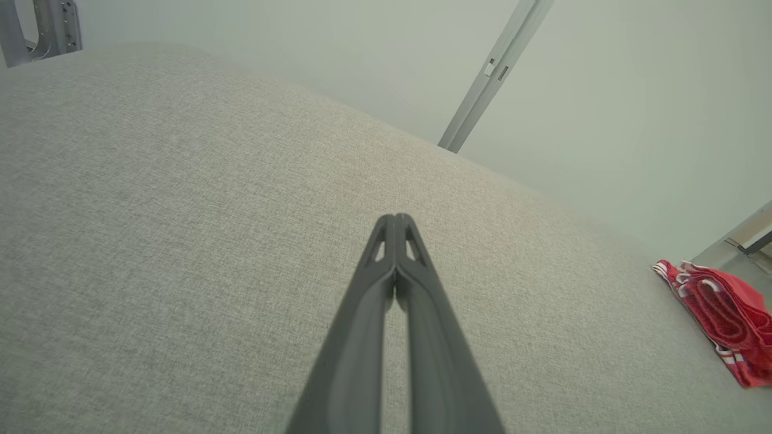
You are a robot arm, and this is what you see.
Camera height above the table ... 0.187m
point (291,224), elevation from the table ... 0.000m
